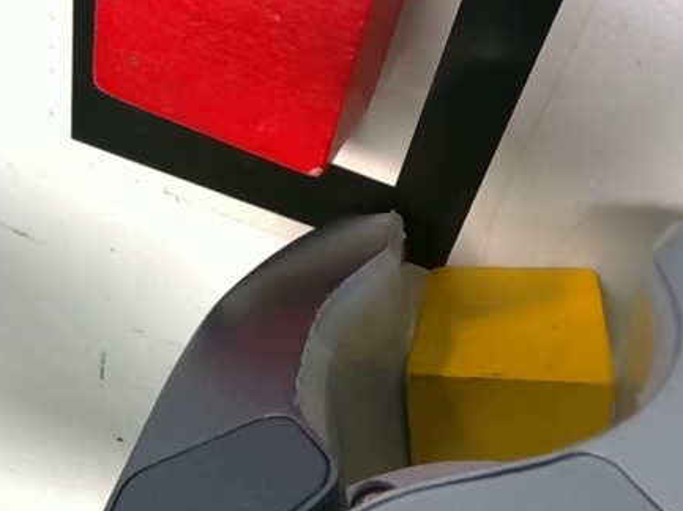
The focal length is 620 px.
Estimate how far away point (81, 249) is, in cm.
16.9
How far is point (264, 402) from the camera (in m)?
0.078
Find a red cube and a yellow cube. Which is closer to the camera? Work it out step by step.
Red cube: pixel (248, 11), depth ≈ 8.8 cm
Yellow cube: pixel (511, 377), depth ≈ 11.7 cm
Comparison: 8.8 < 11.7
Closer: red cube
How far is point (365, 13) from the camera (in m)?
0.086
